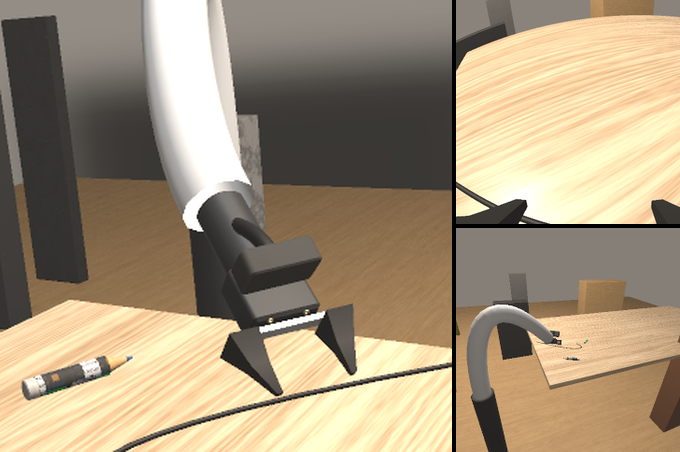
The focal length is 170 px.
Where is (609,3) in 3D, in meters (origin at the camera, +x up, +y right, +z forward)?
(1.367, 0.436, 1.783)

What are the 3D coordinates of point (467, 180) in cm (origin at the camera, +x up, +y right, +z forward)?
(-4.9, -8.2, 11.1)

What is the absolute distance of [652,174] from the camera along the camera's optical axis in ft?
0.300

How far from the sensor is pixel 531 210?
8.8 centimetres

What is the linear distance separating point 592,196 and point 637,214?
0.029 meters

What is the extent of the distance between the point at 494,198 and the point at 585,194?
2.40 inches

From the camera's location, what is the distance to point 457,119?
0.179 m

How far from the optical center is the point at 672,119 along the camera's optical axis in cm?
12.5

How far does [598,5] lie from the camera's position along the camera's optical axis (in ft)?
6.150

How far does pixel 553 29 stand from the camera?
470 mm

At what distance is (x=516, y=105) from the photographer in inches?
6.86

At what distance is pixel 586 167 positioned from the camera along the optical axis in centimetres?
10.6

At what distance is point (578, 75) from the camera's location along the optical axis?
20.5 centimetres

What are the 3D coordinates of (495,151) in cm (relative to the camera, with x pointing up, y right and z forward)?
(-3.1, -6.0, 12.9)
